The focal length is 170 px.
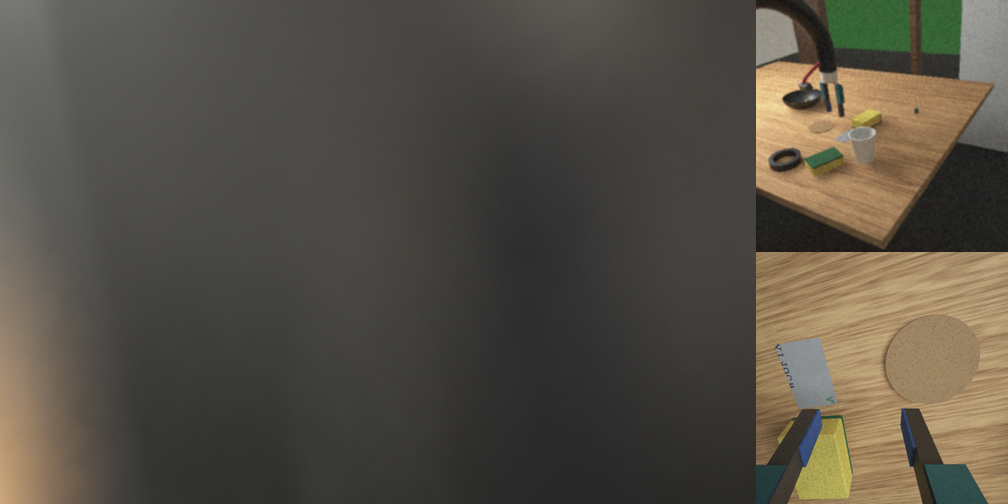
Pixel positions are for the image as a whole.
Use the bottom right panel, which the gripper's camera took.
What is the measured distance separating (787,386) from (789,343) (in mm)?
57

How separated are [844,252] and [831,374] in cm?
12.4

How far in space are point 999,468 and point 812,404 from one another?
28.3 cm

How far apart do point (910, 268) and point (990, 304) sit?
8.8 centimetres

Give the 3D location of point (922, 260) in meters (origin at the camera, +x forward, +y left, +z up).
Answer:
(0.165, -0.038, 0.110)

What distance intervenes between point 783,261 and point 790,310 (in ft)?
0.15

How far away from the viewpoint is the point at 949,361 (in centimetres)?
19.8

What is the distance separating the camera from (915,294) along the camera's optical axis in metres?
0.18

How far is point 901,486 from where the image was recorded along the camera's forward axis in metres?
0.28

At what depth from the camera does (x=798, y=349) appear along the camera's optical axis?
0.635 feet

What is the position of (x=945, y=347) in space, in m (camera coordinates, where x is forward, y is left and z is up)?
(0.192, -0.068, 0.033)

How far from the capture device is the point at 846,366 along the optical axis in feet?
0.67

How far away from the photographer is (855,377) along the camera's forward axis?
0.21m

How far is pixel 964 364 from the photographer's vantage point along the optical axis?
0.656ft

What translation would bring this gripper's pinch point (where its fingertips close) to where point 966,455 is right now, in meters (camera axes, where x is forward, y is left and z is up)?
(0.107, -0.138, -0.076)

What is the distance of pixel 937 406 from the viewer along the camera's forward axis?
22.5 centimetres

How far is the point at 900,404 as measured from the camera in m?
0.22

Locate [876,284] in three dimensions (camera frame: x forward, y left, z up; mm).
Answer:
(172, 6, 93)

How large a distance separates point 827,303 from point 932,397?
159mm
